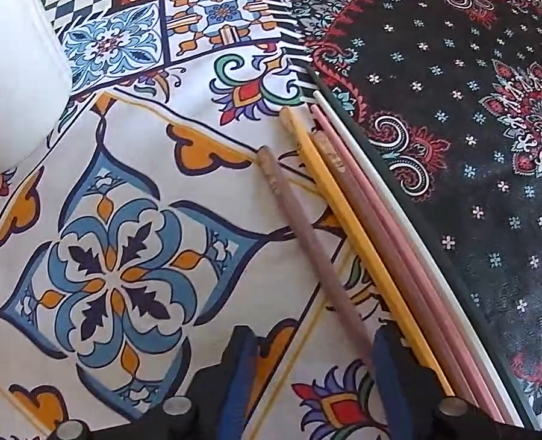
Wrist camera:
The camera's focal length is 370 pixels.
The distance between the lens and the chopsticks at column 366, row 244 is 5.3 in.
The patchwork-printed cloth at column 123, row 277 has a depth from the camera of 5.3 in.
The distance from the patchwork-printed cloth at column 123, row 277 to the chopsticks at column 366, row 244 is 3.7 in.
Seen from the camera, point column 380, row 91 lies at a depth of 6.6 in.
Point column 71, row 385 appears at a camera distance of 4.7 in.
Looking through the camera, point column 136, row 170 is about 6.0 in away.
